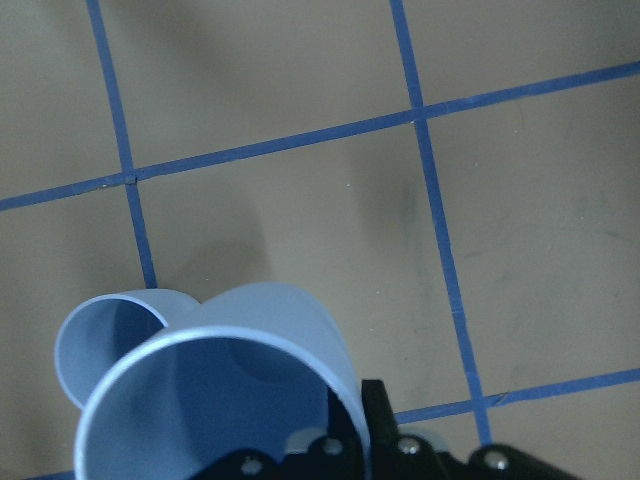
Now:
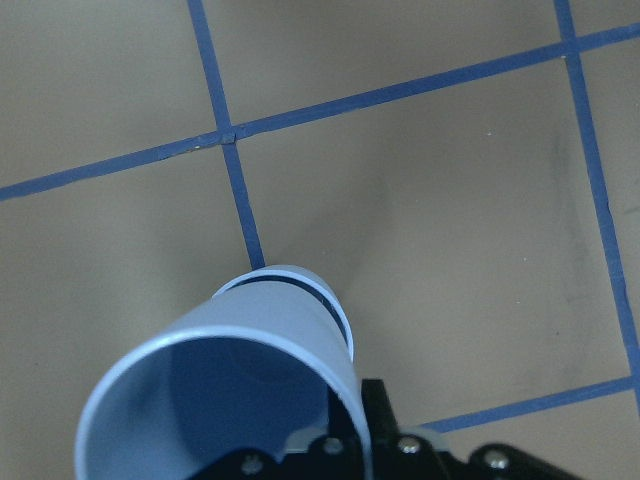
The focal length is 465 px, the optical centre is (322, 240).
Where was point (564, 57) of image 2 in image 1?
[413, 122]
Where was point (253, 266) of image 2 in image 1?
[147, 287]
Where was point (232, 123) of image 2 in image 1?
[134, 166]
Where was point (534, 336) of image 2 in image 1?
[385, 360]
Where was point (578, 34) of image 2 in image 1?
[426, 103]
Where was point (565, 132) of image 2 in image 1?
[414, 185]
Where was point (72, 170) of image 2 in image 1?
[2, 201]
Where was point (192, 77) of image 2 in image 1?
[104, 128]
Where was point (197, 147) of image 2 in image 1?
[104, 185]
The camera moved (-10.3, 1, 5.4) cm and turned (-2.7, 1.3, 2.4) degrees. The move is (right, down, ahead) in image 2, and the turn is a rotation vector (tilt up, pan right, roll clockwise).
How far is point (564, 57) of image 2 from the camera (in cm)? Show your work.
Match in image 1: (413, 122)
Lens distortion: small
Corrected for the turn = (413, 122) rotated by (2.7, -1.3, -2.4) degrees = (398, 95)
Disparity in x = 398 - 564 = -166 px
Pixels from centre = 398 - 322 = 76 px
Depth = (focal length * move right - pixels from centre * move ahead) / disparity = (465 * (-10.3) - 76 * 5.4) / (-166) = (-4789.5 - 410.4) / (-166) = -5199.9 / (-166) = 31.3 cm
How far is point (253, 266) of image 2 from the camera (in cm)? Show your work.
Match in image 1: (147, 287)
Lens distortion: small
Corrected for the turn = (147, 287) rotated by (2.7, -1.3, -2.4) degrees = (137, 273)
Disparity in x = 137 - 253 = -116 px
Pixels from centre = 137 - 322 = -185 px
Depth = (focal length * move right - pixels from centre * move ahead) / disparity = (465 * (-10.3) - (-185) * 5.4) / (-116) = (-4789.5 - (-999)) / (-116) = -3790.5 / (-116) = 32.7 cm
